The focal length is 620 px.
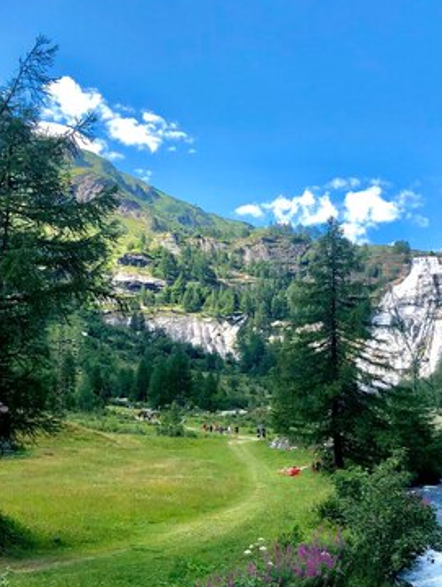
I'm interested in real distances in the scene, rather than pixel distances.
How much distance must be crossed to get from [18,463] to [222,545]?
18.6 m

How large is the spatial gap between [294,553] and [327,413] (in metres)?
15.7

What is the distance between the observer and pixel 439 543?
711 inches

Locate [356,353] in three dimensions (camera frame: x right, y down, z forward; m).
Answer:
(6.98, 3.09, 32.22)

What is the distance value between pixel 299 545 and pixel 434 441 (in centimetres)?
3382

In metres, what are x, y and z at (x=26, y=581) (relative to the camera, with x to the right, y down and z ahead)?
(-4.25, 6.31, 13.43)

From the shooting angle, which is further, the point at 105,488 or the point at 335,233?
the point at 335,233

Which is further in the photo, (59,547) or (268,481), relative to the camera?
(268,481)

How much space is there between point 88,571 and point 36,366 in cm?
592

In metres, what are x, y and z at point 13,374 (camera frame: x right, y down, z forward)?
(-5.98, 2.34, 17.83)

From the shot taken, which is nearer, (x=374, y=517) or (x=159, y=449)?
(x=374, y=517)

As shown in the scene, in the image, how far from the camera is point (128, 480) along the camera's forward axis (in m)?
30.2

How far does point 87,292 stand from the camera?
17370mm

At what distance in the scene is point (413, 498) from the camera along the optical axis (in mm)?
18988

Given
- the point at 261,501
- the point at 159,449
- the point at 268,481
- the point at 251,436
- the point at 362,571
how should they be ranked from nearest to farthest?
the point at 362,571 → the point at 261,501 → the point at 268,481 → the point at 159,449 → the point at 251,436

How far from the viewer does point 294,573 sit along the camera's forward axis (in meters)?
15.2

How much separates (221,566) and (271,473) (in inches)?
797

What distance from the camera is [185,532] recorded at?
19699 millimetres

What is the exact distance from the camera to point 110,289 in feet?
58.7

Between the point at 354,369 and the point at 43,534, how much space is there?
18181 millimetres

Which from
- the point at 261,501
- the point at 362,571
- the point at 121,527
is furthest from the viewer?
the point at 261,501

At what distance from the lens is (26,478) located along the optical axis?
28.3 m

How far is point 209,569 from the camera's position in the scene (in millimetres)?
15292
